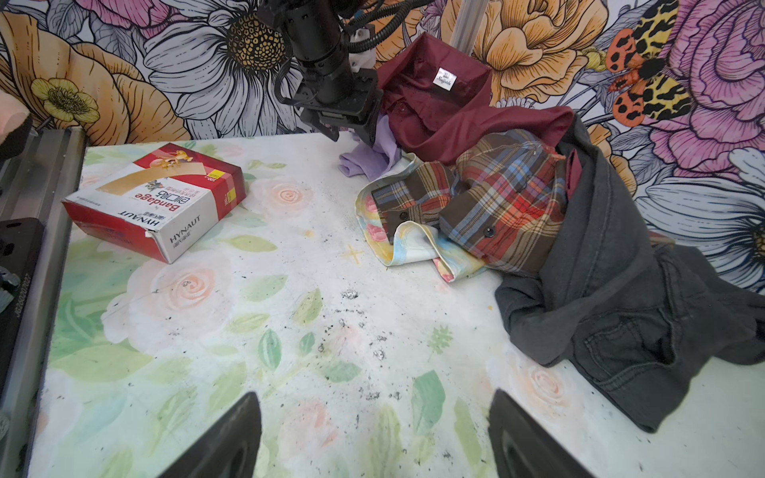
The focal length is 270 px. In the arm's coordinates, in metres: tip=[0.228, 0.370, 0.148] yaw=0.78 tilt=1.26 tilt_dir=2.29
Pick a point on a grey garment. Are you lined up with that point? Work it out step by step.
Grey garment: pixel (628, 307)
Where the gripper would land if lowered vertically: (339, 474)
Error right in the picture ≈ 0.257 m
Error up in the picture ≈ 0.111 m
Picture right, in the arm's axes = (cos(yaw), sin(yaw)) = (cos(0.78), sin(0.78)) = (0.711, 0.703)
Picture up, in the arm's axes = (-sin(yaw), cos(yaw)) = (-0.703, 0.711)
Move = error right × picture right + error up × picture up = 0.257 × (0.711, 0.703) + 0.111 × (-0.703, 0.711) = (0.105, 0.260) m
Target = tip + move = (0.228, 0.370) + (0.105, 0.260) = (0.333, 0.630) m
Distance to move = √(0.105² + 0.260²) = 0.280 m
Lined up (within 0.02 m)? 0.280 ≥ 0.02, so no
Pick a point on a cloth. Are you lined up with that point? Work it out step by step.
Cloth: pixel (492, 201)
Where the gripper would land if lowered vertically: (339, 474)
Error right in the picture ≈ 0.150 m
Error up in the picture ≈ 0.224 m
Picture right, in the arm's axes = (cos(yaw), sin(yaw)) = (cos(0.78), sin(0.78)) = (0.711, 0.703)
Picture up, in the arm's axes = (-sin(yaw), cos(yaw)) = (-0.703, 0.711)
Move = error right × picture right + error up × picture up = 0.150 × (0.711, 0.703) + 0.224 × (-0.703, 0.711) = (-0.051, 0.265) m
Target = tip + move = (0.228, 0.370) + (-0.051, 0.265) = (0.177, 0.635) m
Distance to move = √((-0.051)² + 0.265²) = 0.270 m
Lined up (within 0.02 m)? 0.270 ≥ 0.02, so no
